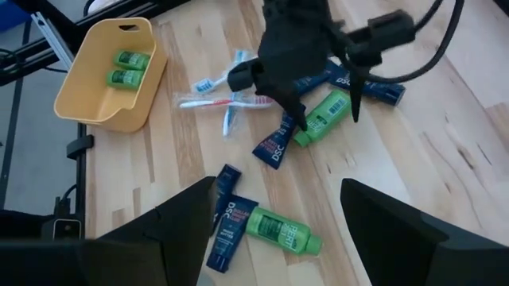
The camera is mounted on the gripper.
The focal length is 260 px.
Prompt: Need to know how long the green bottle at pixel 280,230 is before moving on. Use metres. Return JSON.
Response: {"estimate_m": 0.096}

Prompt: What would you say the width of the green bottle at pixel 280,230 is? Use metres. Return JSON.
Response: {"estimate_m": 0.034}

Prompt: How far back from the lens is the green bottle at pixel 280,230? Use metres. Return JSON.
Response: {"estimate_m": 0.325}

